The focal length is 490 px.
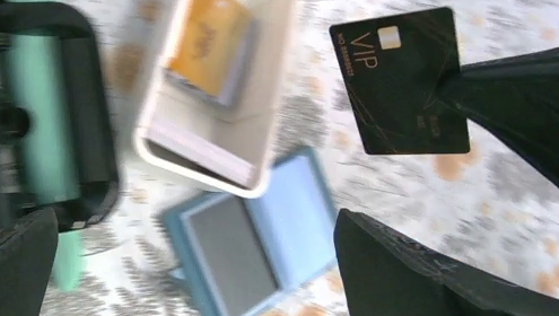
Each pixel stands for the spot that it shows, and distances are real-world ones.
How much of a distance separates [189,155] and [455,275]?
0.230 metres

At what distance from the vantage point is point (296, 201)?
416mm

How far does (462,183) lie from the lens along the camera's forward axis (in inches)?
22.65

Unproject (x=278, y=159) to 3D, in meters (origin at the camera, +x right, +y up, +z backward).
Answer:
(-0.003, -0.002, -0.424)

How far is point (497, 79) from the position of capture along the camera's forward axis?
0.737ft

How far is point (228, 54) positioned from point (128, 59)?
81 millimetres

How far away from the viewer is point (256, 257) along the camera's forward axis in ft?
1.254

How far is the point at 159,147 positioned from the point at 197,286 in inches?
4.26

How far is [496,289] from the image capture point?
3.61 inches

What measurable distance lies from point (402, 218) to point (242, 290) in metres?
0.207

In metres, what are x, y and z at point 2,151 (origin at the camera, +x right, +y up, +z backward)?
(-0.151, 0.003, -0.246)

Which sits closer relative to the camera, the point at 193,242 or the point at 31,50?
the point at 31,50

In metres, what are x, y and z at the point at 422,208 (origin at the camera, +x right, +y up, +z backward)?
(0.145, -0.052, -0.528)

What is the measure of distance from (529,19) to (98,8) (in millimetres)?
615

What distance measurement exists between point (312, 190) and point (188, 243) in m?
0.128

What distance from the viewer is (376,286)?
12.1 cm

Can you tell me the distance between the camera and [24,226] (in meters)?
0.114

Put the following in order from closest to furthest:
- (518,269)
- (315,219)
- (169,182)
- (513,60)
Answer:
(513,60), (169,182), (315,219), (518,269)

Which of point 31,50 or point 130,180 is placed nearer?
point 31,50

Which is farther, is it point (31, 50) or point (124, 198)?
point (124, 198)

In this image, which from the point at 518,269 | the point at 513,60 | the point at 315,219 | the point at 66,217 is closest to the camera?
the point at 513,60

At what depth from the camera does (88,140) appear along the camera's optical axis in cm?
27.2

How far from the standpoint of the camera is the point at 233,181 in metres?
0.328
